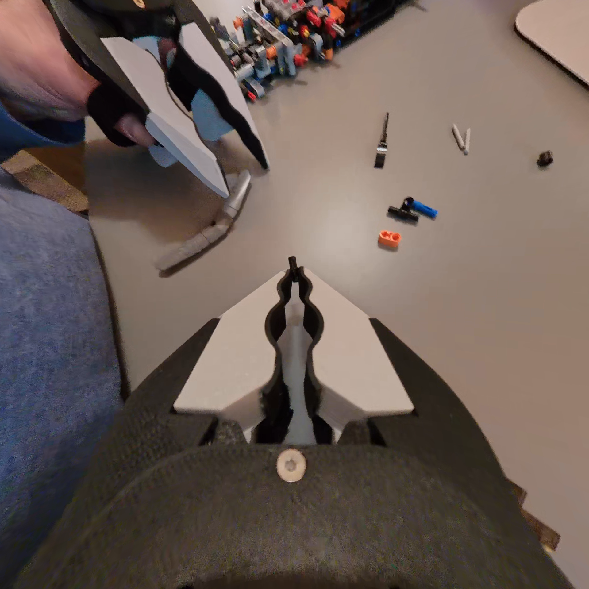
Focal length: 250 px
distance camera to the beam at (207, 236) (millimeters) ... 203
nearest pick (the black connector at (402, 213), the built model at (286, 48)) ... black connector
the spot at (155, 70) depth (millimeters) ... 157
